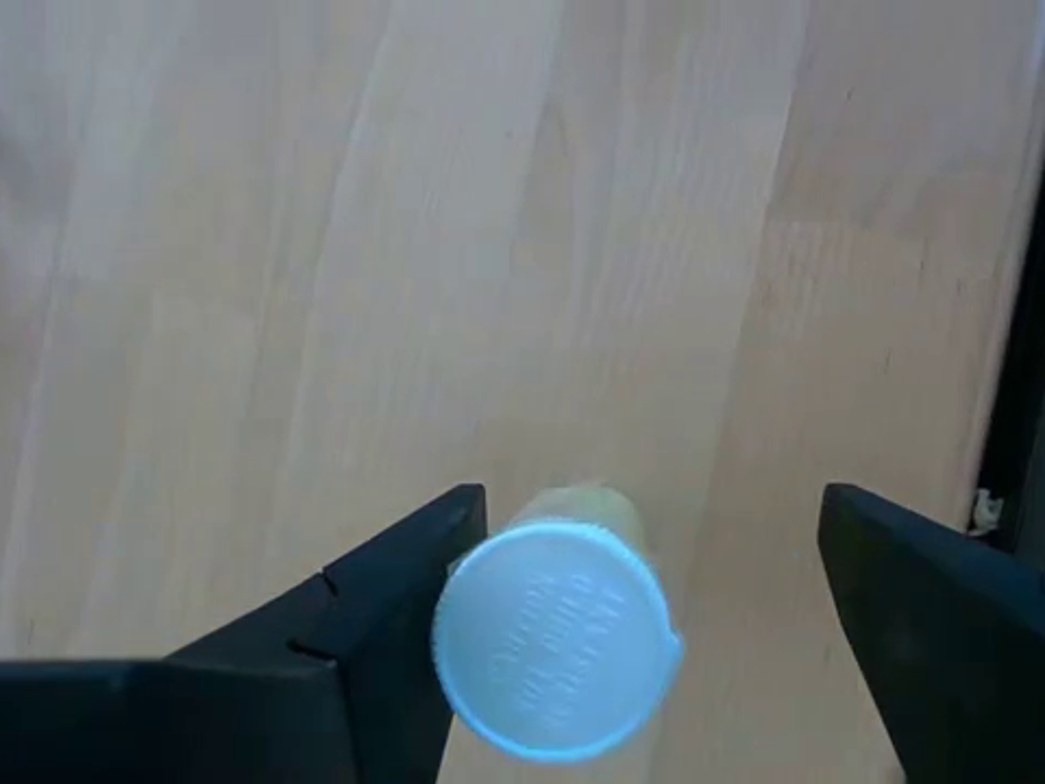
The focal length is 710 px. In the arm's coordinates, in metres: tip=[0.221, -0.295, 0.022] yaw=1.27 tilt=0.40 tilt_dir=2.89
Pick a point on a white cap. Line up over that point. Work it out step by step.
White cap: at (558, 643)
Going straight down, the gripper lands at: (650, 521)
Error right in the picture ≈ -0.013 m
Error up in the picture ≈ -0.009 m
Picture right, in the arm's axes = (cos(yaw), sin(yaw)) = (cos(1.27), sin(1.27)) = (0.296, 0.955)
Picture up, in the arm's axes = (-sin(yaw), cos(yaw)) = (-0.955, 0.296)
Move = error right · picture right + error up · picture up = -0.013 · (0.296, 0.955) + (-0.009) · (-0.955, 0.296) = (0.005, -0.015) m
Goal = tip + move = (0.221, -0.295) + (0.005, -0.015) = (0.226, -0.310) m
Distance to move = √(0.005² + (-0.015)²) = 0.016 m
Already lined up (within 0.02 m)? 0.016 < 0.02, so yes
